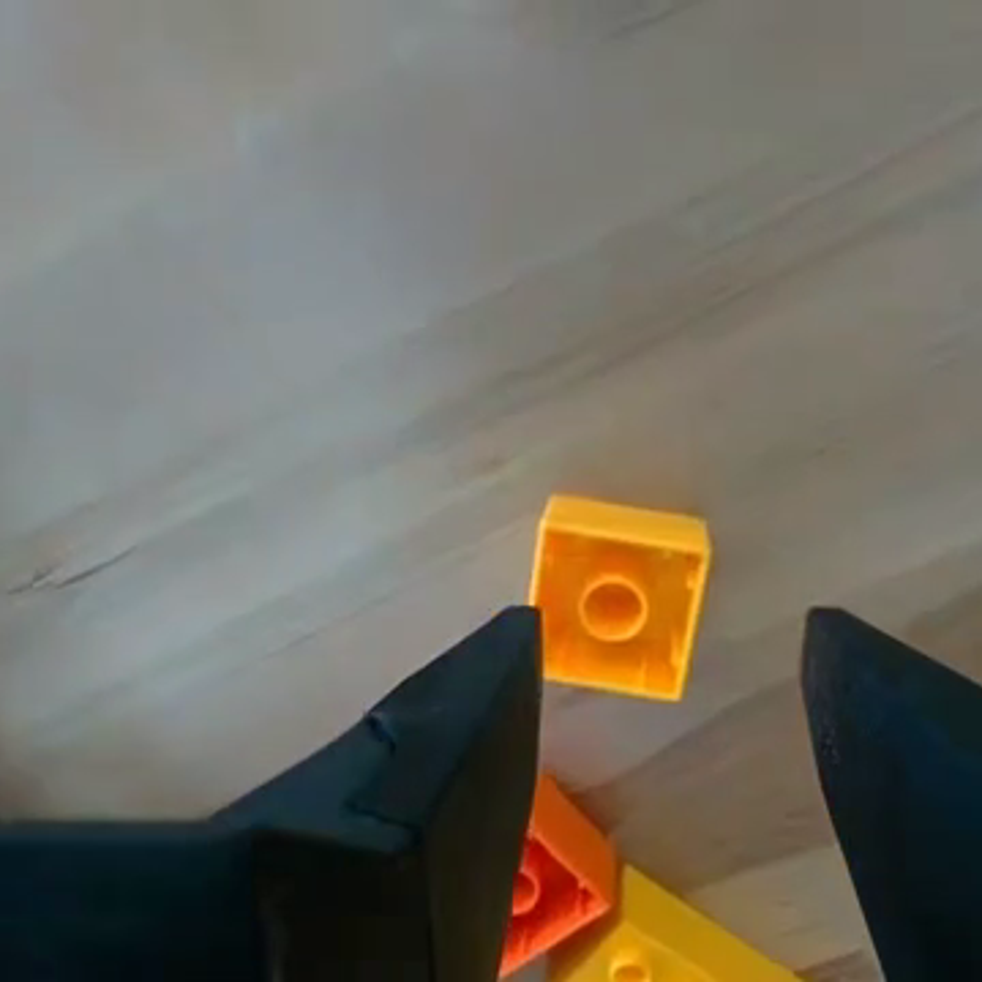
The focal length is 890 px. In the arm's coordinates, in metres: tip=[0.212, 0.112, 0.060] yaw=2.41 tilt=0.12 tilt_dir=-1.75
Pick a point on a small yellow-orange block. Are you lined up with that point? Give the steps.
Small yellow-orange block: at (658, 942)
Going straight down, the gripper lands at: (680, 518)
Error right in the picture ≈ -0.003 m
Error up in the picture ≈ -0.098 m
Picture right, in the arm's axes = (cos(yaw), sin(yaw)) = (cos(2.41), sin(2.41)) = (-0.744, 0.668)
Picture up, in the arm's axes = (-sin(yaw), cos(yaw)) = (-0.668, -0.744)
Move = error right * picture right + error up * picture up = -0.003 * (-0.744, 0.668) + (-0.098) * (-0.668, -0.744) = (0.068, 0.071) m
New position = tip + move = (0.212, 0.112) + (0.068, 0.071) = (0.280, 0.183) m
Length of the move = sqrt(0.068^2 + 0.071^2) = 0.098 m
Lined up (within 0.02 m)? 0.098 >= 0.02, so no
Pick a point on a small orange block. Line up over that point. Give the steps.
Small orange block: at (620, 560)
Going straight down, the gripper lands at: (680, 518)
Error right in the picture ≈ -0.011 m
Error up in the picture ≈ -0.007 m
Picture right, in the arm's axes = (cos(yaw), sin(yaw)) = (cos(2.41), sin(2.41)) = (-0.744, 0.668)
Picture up, in the arm's axes = (-sin(yaw), cos(yaw)) = (-0.668, -0.744)
Move = error right * picture right + error up * picture up = -0.011 * (-0.744, 0.668) + (-0.007) * (-0.668, -0.744) = (0.013, -0.002) m
New position = tip + move = (0.212, 0.112) + (0.013, -0.002) = (0.225, 0.110) m
Length of the move = sqrt(0.013^2 + (-0.002)^2) = 0.013 m
Lined up to begin with (within 0.02 m)? 0.013 < 0.02, so yes
